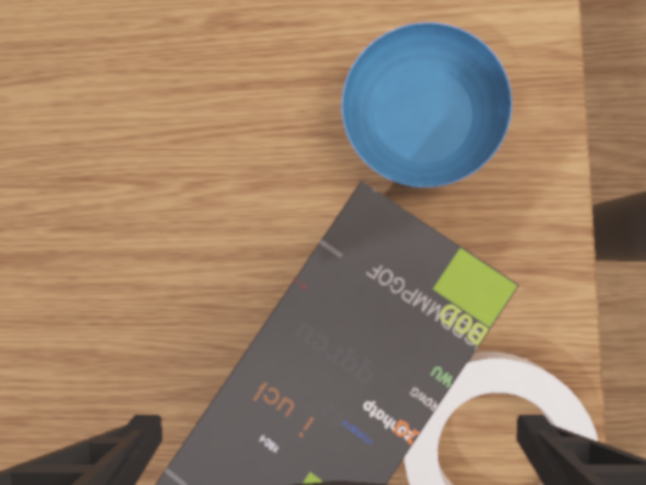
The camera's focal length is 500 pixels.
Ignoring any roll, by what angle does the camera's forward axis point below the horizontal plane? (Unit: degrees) 83
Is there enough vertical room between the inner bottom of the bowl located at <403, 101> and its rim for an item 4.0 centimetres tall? nope
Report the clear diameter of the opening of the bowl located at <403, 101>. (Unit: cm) 10.4
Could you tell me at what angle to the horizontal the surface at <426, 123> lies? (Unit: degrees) 0
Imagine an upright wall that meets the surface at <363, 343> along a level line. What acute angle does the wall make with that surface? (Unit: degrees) 90
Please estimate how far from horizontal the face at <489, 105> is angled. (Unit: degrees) 45
